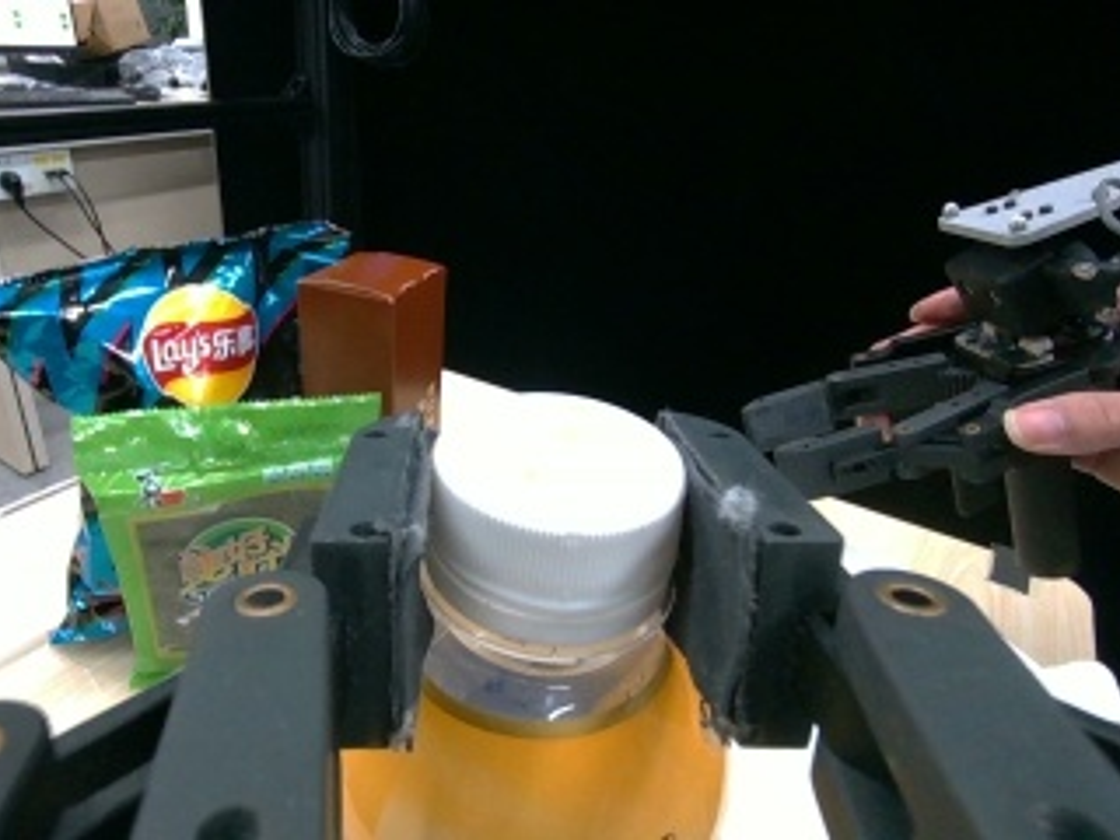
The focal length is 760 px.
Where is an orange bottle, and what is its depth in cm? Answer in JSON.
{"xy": [565, 743], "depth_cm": 8.6}
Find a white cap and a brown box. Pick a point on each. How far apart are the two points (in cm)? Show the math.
White cap: pixel (558, 477), depth ≈ 8.7 cm
Brown box: pixel (372, 299), depth ≈ 31.8 cm
Gap in the image plane ≈ 7.8 cm
Depth gap = 31.8 - 8.7 = 23.1 cm
Total distance = √(gap in the image plane² + depth gap²) = √(7.8² + 23.1²) = 24.4 cm
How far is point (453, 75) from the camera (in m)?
1.268
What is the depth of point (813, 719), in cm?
7.4
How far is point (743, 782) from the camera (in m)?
0.336
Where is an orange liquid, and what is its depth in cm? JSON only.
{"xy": [621, 778], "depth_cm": 8.7}
